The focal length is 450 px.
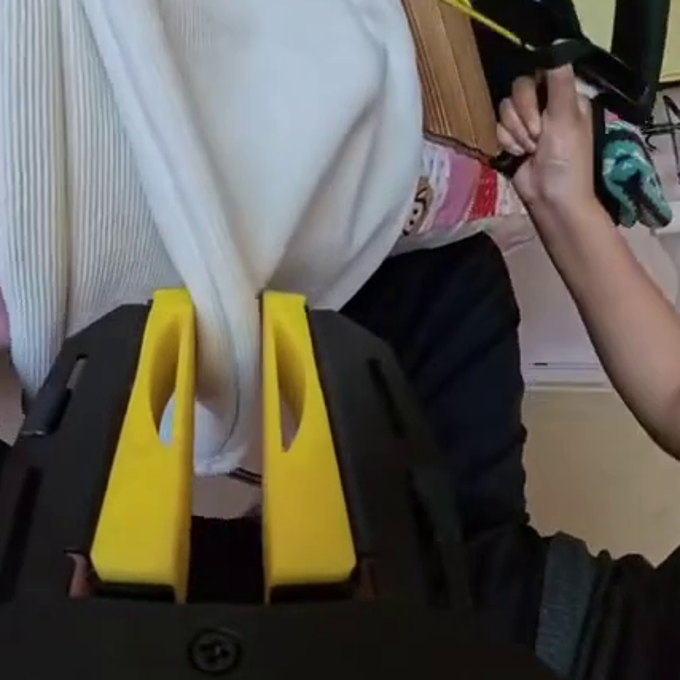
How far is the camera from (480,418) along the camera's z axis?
535 mm

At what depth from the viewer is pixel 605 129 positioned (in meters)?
0.785

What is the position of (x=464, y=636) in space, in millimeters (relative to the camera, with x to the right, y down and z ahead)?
(19, 40, 55)

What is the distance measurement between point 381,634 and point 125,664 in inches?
1.28

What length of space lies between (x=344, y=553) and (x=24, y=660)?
0.162ft

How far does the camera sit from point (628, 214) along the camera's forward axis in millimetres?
905

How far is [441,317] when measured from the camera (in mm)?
570

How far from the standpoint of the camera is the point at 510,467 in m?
0.518

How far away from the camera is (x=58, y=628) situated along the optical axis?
0.044 m

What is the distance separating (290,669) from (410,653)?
0.61 inches

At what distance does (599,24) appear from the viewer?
160.7 centimetres

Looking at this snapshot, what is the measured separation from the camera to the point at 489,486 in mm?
499

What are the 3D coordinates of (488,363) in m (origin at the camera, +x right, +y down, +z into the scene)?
(0.188, 0.031, 0.566)

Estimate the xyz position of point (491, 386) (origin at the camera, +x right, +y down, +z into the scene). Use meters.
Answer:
(0.189, 0.058, 0.558)

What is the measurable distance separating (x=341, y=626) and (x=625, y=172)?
1.008 m

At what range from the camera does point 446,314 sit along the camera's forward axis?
0.572 meters
